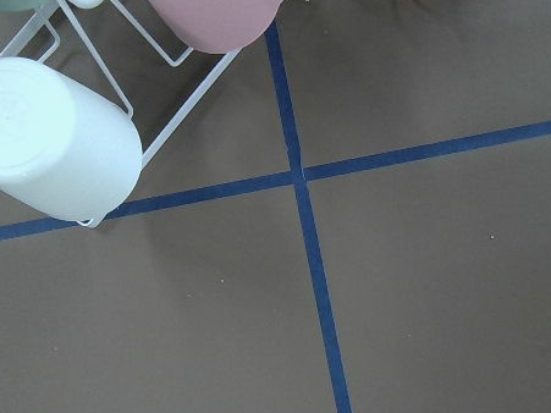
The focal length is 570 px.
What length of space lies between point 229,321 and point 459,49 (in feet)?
0.84

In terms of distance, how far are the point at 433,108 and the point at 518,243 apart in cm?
11.4

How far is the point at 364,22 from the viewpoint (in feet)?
1.38

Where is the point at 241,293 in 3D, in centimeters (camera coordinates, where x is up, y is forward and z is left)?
(-6.2, 39.9, 2.4)

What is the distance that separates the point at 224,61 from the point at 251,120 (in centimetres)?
4.5

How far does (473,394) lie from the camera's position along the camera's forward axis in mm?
384

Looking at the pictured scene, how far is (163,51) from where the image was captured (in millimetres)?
418

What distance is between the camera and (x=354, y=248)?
15.76 inches

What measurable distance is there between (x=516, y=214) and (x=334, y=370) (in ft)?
0.55

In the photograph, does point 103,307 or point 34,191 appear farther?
point 103,307

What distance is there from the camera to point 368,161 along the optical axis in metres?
0.41

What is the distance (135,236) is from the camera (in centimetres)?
40.7

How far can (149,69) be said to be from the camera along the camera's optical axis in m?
0.42

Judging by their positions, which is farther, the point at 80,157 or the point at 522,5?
the point at 522,5

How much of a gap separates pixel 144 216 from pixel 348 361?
17.7cm

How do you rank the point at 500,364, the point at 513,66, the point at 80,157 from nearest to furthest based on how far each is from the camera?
the point at 80,157
the point at 500,364
the point at 513,66

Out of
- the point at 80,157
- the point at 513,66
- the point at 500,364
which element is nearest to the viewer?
the point at 80,157

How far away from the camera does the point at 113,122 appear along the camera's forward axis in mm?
298

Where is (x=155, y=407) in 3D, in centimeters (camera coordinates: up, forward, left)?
(-14.0, 39.0, 8.4)

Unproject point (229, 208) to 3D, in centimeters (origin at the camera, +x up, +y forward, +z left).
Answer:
(-0.1, 40.7, 3.3)

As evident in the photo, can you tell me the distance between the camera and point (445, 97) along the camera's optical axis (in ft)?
1.35

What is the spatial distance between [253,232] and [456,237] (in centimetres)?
14.3
